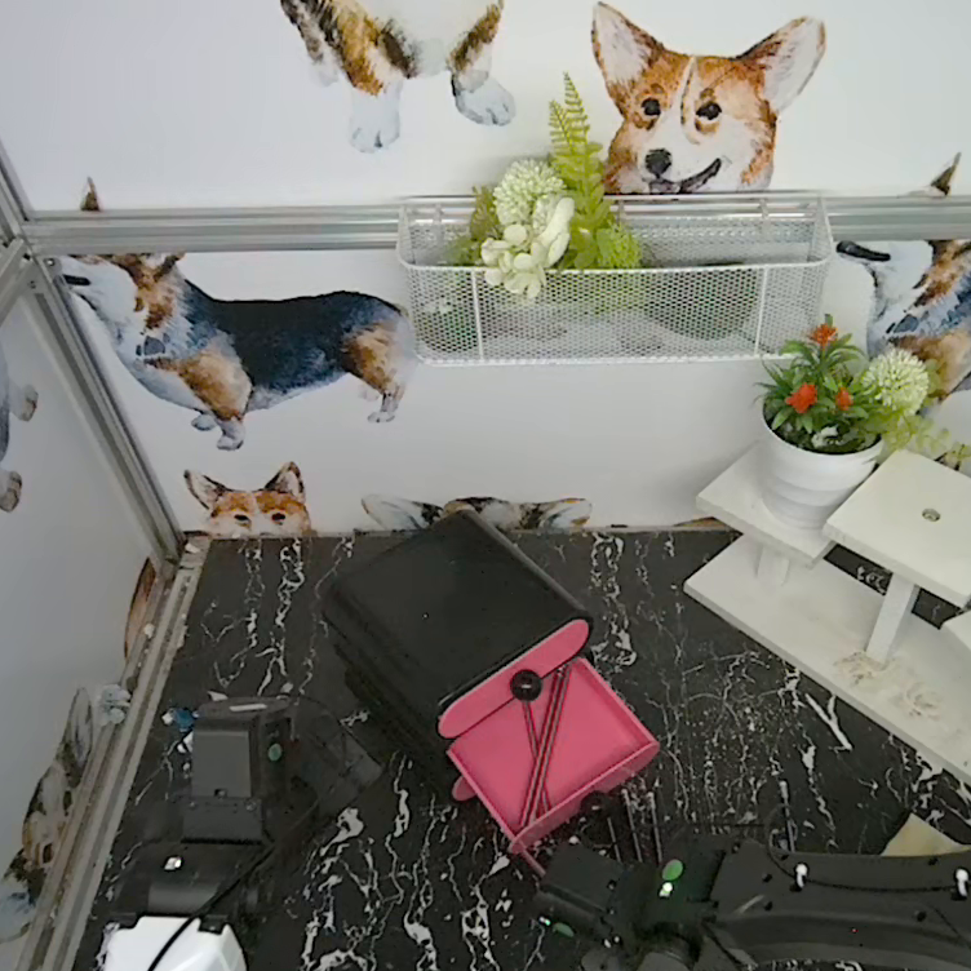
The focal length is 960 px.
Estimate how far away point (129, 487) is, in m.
1.158
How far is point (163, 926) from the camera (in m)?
0.528
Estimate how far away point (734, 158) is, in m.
0.922
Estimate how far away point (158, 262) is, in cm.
98.3
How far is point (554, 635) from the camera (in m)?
0.916
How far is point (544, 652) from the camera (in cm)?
90.8
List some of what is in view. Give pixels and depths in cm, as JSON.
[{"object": "white pot red flowers", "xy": [828, 412], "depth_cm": 92.1}, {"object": "green fern white flowers", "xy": [531, 221], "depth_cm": 81.0}]
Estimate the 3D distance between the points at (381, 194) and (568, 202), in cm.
21.7
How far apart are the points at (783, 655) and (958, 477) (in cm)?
27.9
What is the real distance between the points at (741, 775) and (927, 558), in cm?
29.5
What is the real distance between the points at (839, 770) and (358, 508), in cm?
68.3
